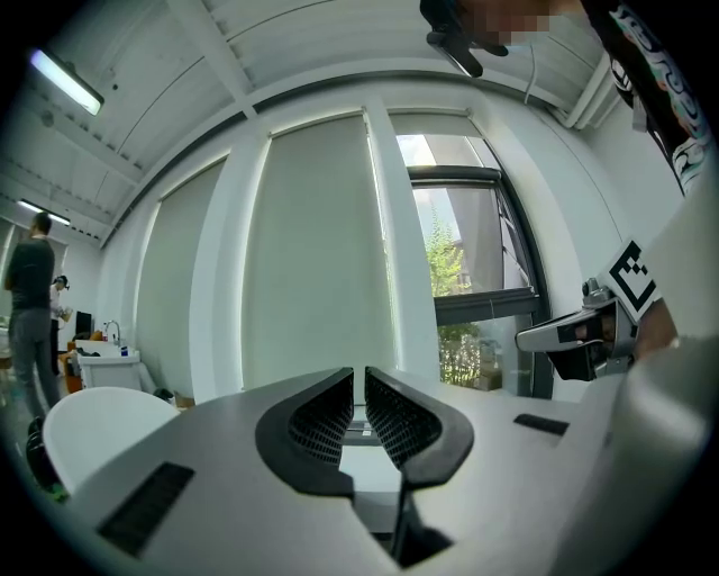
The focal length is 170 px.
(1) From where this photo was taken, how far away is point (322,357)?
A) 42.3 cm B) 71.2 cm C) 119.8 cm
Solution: B) 71.2 cm
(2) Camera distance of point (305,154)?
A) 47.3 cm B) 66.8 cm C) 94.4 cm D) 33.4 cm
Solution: C) 94.4 cm
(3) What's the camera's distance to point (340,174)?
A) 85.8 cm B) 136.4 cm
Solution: A) 85.8 cm
